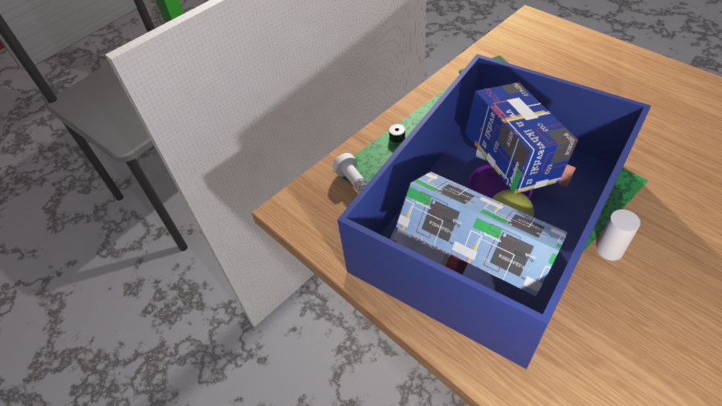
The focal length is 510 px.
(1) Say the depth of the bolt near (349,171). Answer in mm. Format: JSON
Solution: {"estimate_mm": 794}
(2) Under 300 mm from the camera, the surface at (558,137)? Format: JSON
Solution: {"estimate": false}
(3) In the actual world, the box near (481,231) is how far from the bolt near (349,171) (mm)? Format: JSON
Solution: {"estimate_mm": 267}
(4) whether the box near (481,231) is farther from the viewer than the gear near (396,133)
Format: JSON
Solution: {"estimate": false}
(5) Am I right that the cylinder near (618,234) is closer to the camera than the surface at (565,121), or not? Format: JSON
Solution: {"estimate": true}
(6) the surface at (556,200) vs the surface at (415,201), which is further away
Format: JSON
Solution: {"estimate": "surface at (556,200)"}
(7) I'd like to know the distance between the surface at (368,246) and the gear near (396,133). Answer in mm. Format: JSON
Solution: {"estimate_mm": 291}
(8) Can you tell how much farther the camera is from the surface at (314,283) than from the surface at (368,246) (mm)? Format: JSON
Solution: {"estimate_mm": 982}
